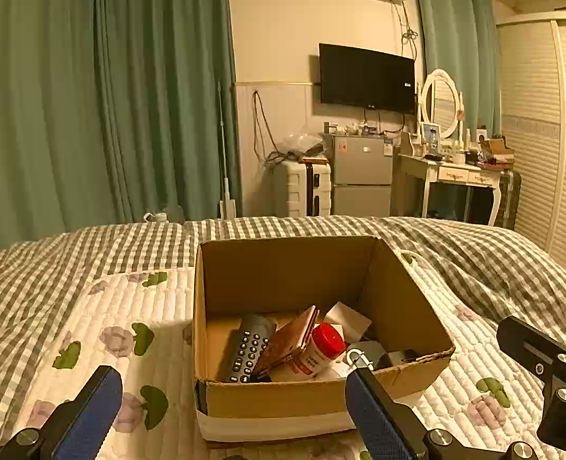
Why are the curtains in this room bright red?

They aren't red, the curtains are green.

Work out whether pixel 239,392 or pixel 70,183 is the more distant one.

pixel 70,183

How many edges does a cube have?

12 edges

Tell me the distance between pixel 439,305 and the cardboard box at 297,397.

303 mm

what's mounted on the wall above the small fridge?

It's a black flat-screen TV.

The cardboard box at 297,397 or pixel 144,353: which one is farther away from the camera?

pixel 144,353

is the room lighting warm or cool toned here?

It's warm, with a yellowish tint over the walls and bedding.

